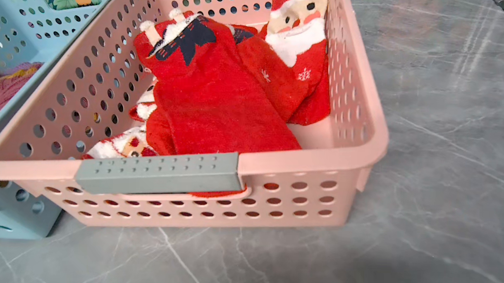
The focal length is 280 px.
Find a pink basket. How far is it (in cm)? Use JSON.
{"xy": [302, 186], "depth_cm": 14.7}
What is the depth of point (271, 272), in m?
0.18
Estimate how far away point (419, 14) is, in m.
0.33
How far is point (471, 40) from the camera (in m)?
0.29
